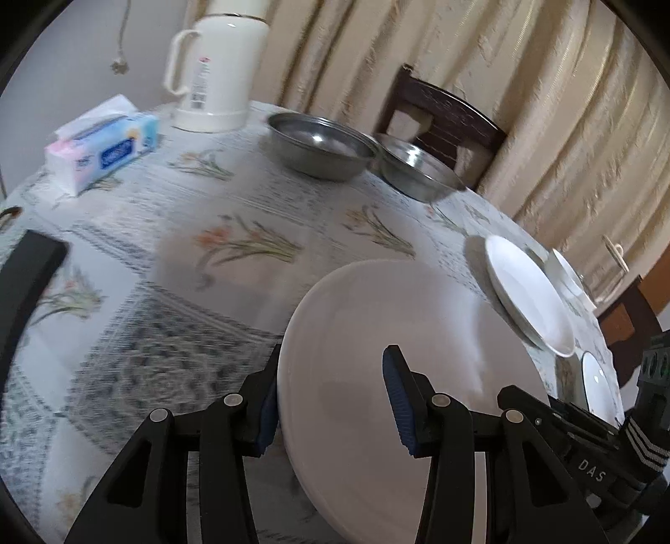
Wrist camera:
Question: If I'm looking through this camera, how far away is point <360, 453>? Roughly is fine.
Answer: About 0.10 m.

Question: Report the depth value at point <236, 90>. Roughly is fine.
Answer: About 0.26 m.

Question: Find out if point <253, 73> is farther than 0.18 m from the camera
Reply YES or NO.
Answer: YES.

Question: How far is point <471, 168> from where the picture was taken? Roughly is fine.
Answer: About 0.70 m.

